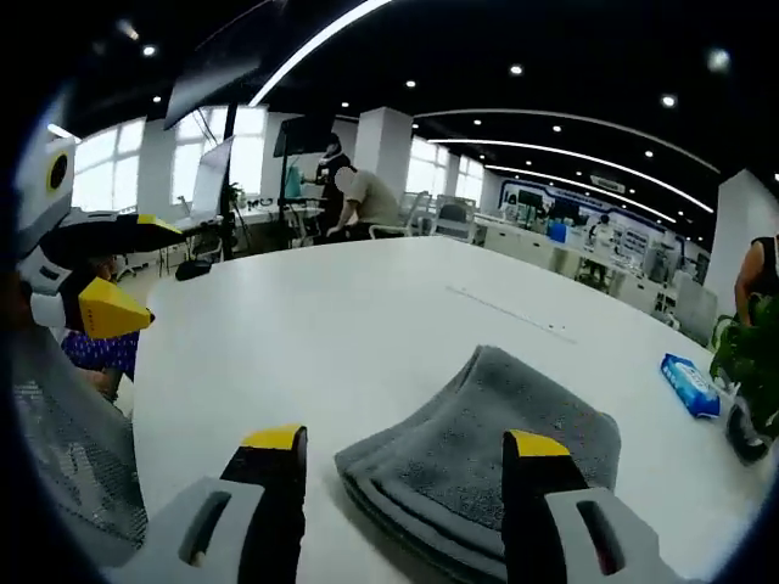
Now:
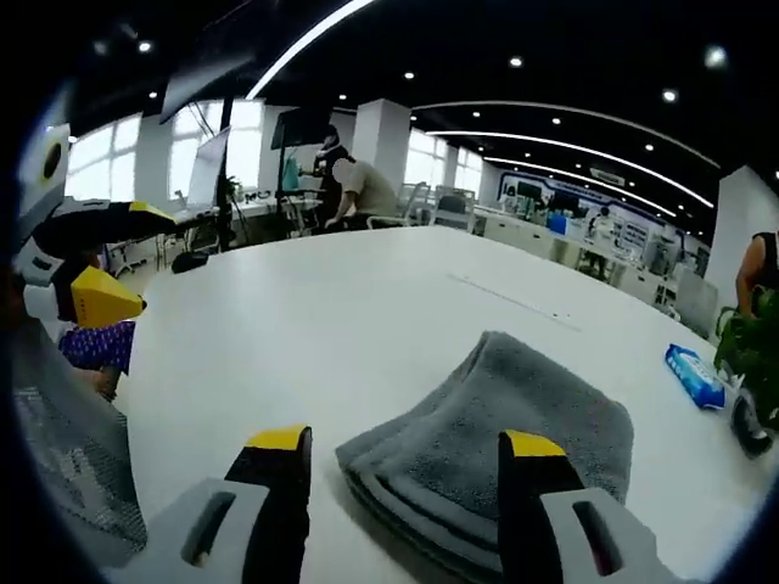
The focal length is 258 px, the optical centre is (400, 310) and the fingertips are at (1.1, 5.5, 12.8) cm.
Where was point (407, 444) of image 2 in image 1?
[400, 451]
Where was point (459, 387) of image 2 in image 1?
[452, 398]
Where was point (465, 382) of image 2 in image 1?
[458, 394]
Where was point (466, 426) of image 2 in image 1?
[457, 435]
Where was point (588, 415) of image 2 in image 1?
[574, 427]
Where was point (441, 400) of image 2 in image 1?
[434, 411]
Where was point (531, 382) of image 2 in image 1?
[520, 395]
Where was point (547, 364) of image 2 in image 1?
[536, 377]
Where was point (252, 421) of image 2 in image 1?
[250, 424]
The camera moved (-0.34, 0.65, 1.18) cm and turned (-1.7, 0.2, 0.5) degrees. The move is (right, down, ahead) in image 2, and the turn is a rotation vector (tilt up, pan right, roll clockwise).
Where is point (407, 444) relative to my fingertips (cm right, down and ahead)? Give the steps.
In image 1: (400, 451)
Lens distortion: too large to triangulate
Depth ≈ 13.8 cm
Right of the camera ≈ 0.4 cm
Down from the camera ≈ 7.9 cm
Offset = (right, down, depth) − fingertips = (0.4, 7.9, 13.8) − (1.1, 5.5, 12.8) = (-0.7, 2.4, 1.0) cm
Would closing now pinch that exact spot? no
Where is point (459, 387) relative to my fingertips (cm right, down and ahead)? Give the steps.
In image 1: (452, 398)
Lens distortion: small
Corrected for the turn = (452, 398) rotated by (1.7, -0.2, -0.5) degrees = (451, 389)
Disparity in x = 451 − 459 = -8 px, too small to triangulate
Depth ≈ 18.4 cm
Right of the camera ≈ 4.4 cm
Down from the camera ≈ 5.8 cm
Offset = (right, down, depth) − fingertips = (4.4, 5.8, 18.4) − (1.1, 5.5, 12.8) = (3.3, 0.3, 5.6) cm
Would closing now pinch that exact spot? no
